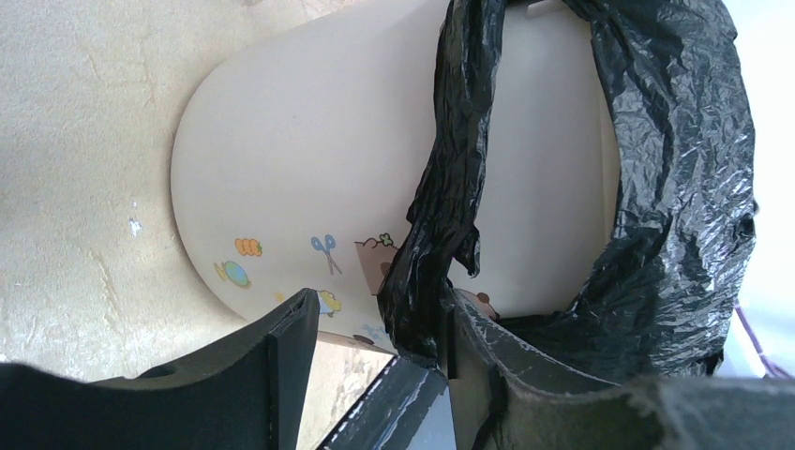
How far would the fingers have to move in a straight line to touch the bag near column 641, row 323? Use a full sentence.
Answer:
The bag near column 641, row 323 lies roughly 86 millimetres from the fingertips.
